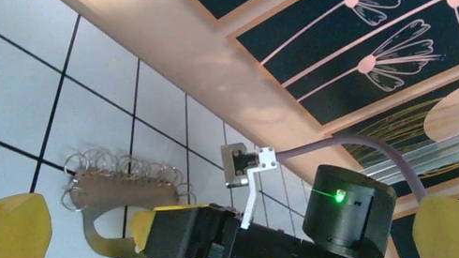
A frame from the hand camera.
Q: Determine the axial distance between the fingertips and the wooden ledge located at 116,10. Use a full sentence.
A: The forward distance from the fingertips along the gripper's pointing direction to the wooden ledge located at 116,10 is 40.0 centimetres.
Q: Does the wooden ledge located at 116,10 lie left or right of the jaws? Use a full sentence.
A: Aligning the TCP with the wooden ledge located at 116,10 requires a shift to the left.
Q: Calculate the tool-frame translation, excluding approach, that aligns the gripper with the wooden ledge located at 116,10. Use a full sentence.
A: Aligning the claw with the wooden ledge located at 116,10 in the gripper frame takes 14.7 centimetres left and 6.3 centimetres down.
